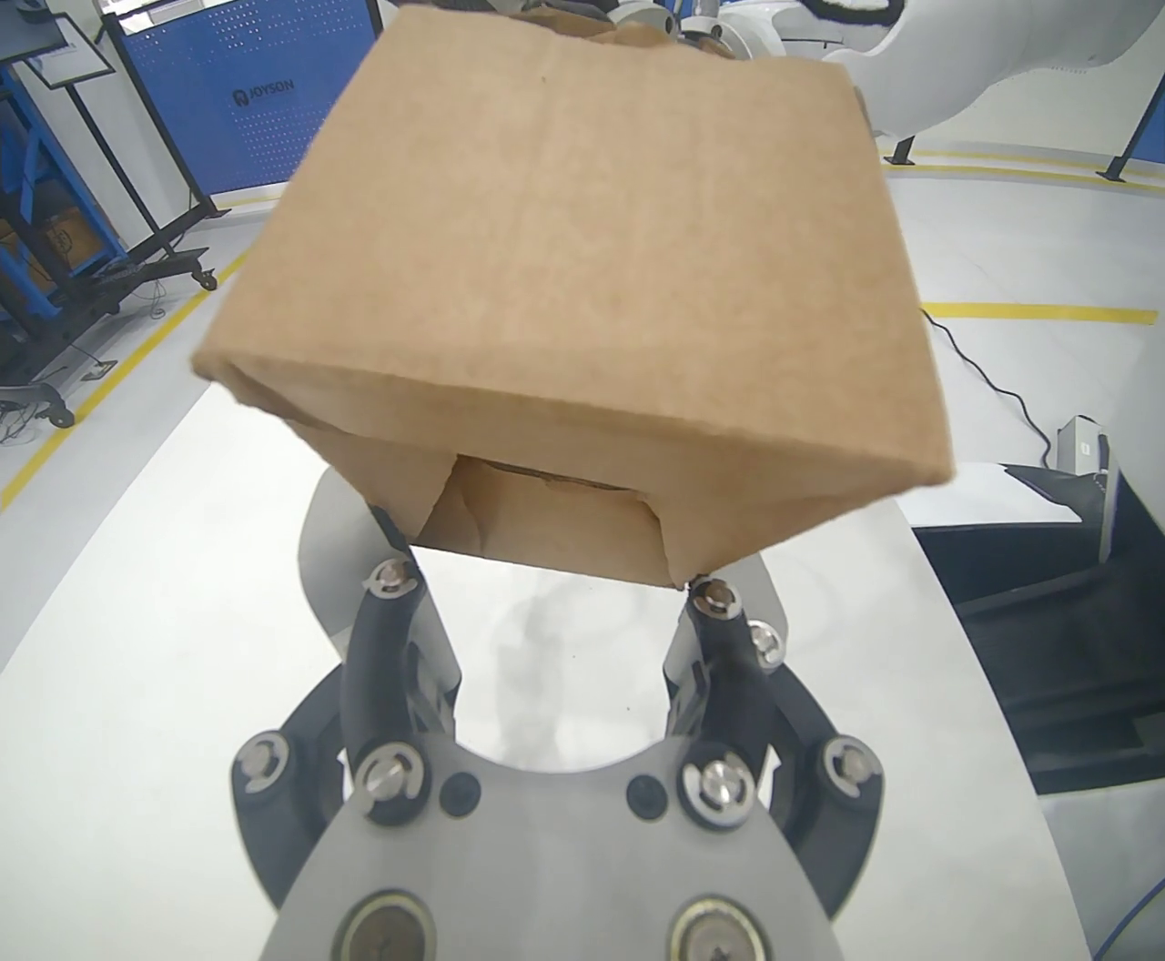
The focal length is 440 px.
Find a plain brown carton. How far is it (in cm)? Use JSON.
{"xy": [592, 308], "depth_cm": 5.1}
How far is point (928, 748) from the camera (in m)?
0.202
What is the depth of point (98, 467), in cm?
128.3
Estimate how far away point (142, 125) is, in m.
2.271
